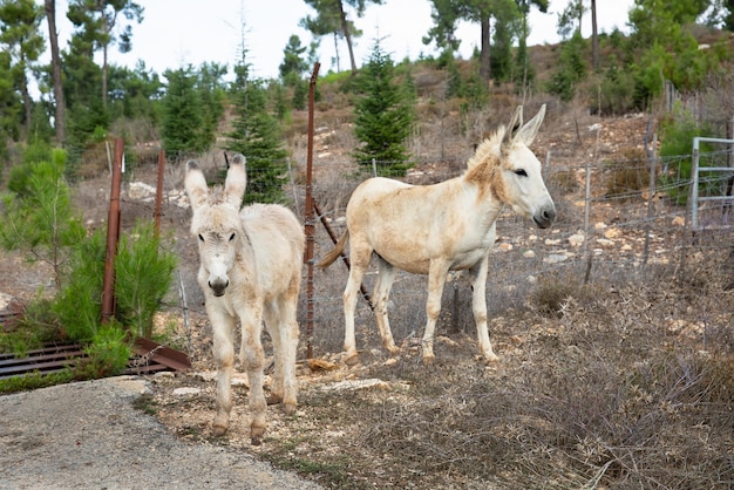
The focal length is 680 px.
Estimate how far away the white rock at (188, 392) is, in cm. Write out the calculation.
Edge pixels: (172, 391), (201, 391)
Real span ≈ 24.5 cm
Apparent span = 201 − 172 = 29 px
Depth = focal length × real span ÷ apparent span = 680 × 24.5 ÷ 29 = 574.5 cm
